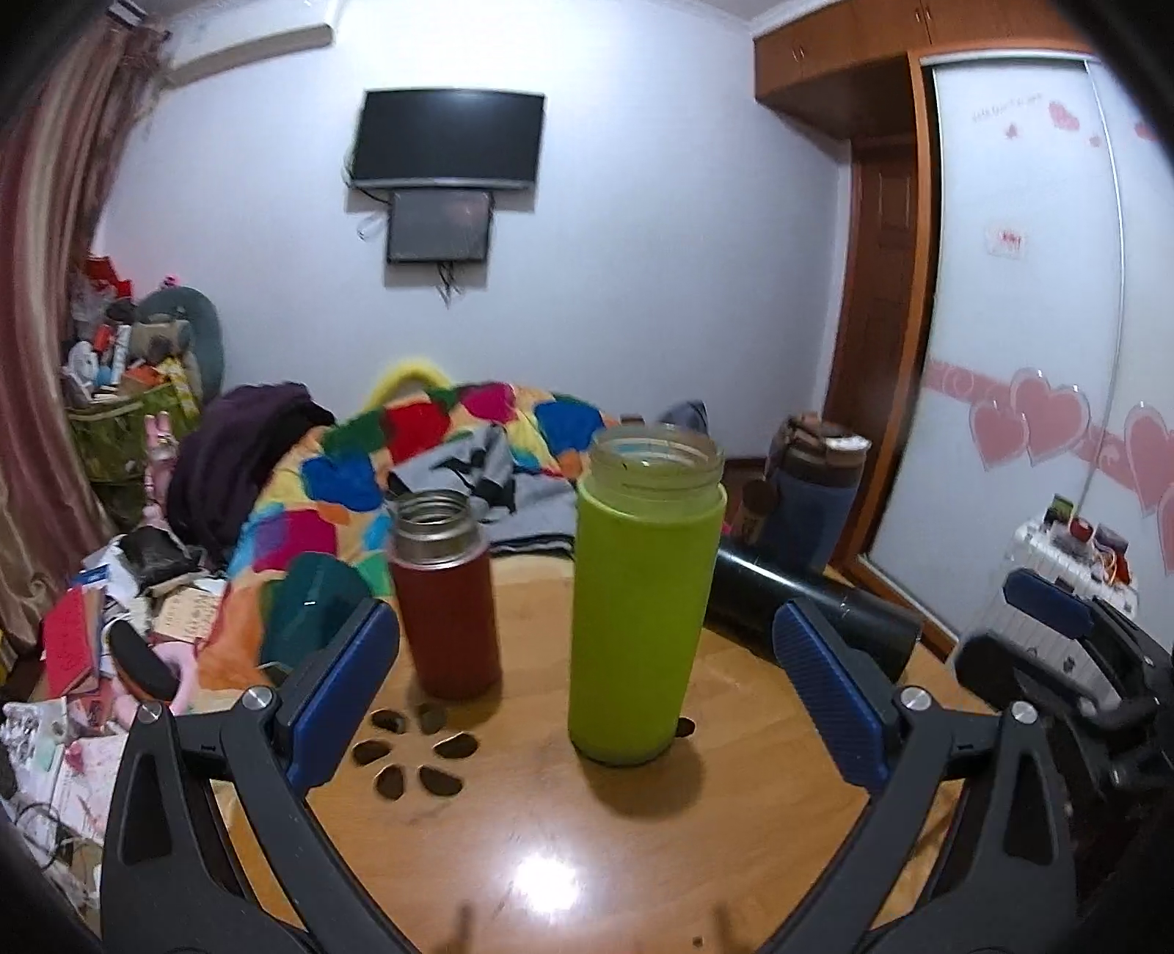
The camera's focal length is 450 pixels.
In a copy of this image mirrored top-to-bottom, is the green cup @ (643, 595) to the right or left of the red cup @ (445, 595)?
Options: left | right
right
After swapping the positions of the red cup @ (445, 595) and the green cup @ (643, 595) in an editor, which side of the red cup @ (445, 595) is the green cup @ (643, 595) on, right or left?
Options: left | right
left
